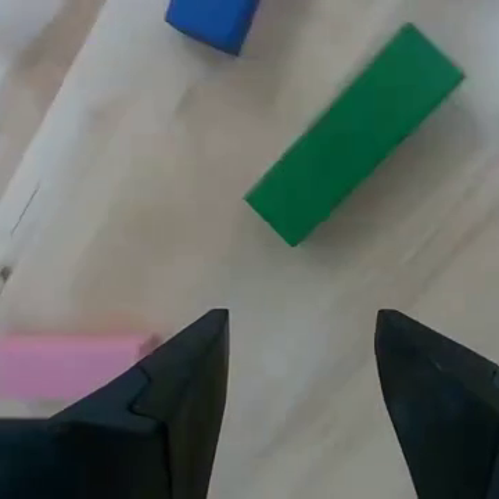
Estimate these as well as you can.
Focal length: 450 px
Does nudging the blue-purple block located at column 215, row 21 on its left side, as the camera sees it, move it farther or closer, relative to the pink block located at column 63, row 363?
farther

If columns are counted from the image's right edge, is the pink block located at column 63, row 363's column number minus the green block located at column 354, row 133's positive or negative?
positive

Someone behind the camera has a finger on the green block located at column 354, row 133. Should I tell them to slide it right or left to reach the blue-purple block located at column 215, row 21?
left

